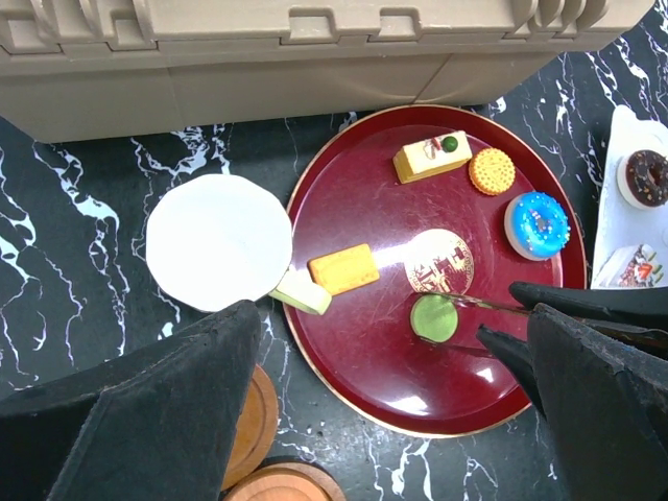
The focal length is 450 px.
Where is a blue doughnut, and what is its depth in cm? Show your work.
Pixel: (538, 227)
Opposite edges: (527, 194), (545, 259)
Apparent span = √((545 − 527)² + (259 − 194)²) = 67 px
Physical span ≈ 6.6 cm
Distance = focal length × physical span ÷ apparent span = 450 × 6.6 ÷ 67 = 44.3 cm
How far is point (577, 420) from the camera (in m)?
0.11
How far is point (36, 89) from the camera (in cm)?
25.6
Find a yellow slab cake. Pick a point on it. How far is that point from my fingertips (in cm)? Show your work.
Where the fingertips would meet: at (391, 308), depth ≈ 14.9 cm
Yellow slab cake: at (435, 156), depth ≈ 40.3 cm
Forward = object depth − fingertip depth = 40.3 − 14.9 = 25.4 cm
Right of the fingertips ≈ 3.5 cm
Down from the fingertips ≈ -10.6 cm
Total distance = √(forward² + right² + down²) = √(25.4² + 3.5² + (-10.6)²) = 27.7 cm
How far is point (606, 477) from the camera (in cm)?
9.3
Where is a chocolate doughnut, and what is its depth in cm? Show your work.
Pixel: (645, 176)
Opposite edges: (629, 156), (664, 204)
Apparent span = √((664 − 629)² + (204 − 156)²) = 59 px
Physical span ≈ 6.5 cm
Distance = focal length × physical span ÷ apparent span = 450 × 6.5 ÷ 59 = 49.6 cm
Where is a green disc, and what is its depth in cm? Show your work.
Pixel: (433, 315)
Opposite edges: (413, 309), (456, 326)
Apparent span = √((456 − 413)² + (326 − 309)²) = 46 px
Physical span ≈ 4.4 cm
Distance = focal length × physical span ÷ apparent span = 450 × 4.4 ÷ 46 = 43.0 cm
